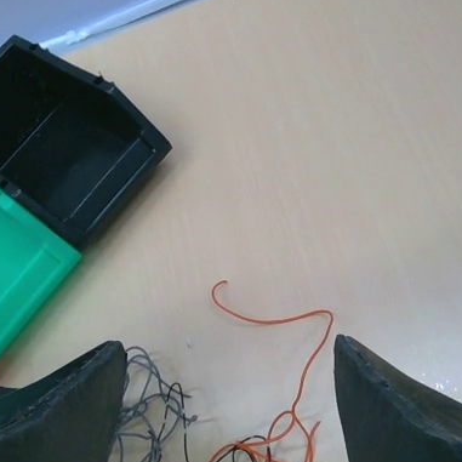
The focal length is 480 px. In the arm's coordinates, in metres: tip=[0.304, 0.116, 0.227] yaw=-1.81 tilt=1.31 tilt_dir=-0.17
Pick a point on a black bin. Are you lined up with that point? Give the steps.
Black bin: pixel (50, 131)
Where the gripper would land if lowered straight down: (314, 434)
Gap right in the picture ≈ -0.242 m
Gap up in the picture ≈ 0.303 m
Picture right, in the arm's axes = (cos(yaw), sin(yaw)) = (cos(-1.81), sin(-1.81)) = (-0.237, -0.972)
Picture up, in the arm's axes = (-sin(yaw), cos(yaw)) = (0.972, -0.237)
Move = gap right · picture right + gap up · picture up = -0.242 · (-0.237, -0.972) + 0.303 · (0.972, -0.237) = (0.352, 0.163) m
New position = tip + move = (0.304, 0.116) + (0.352, 0.163) = (0.656, 0.279) m
Length of the move = √(0.352² + 0.163²) = 0.388 m
Lined up (within 0.02 m)? 0.388 ≥ 0.02, so no
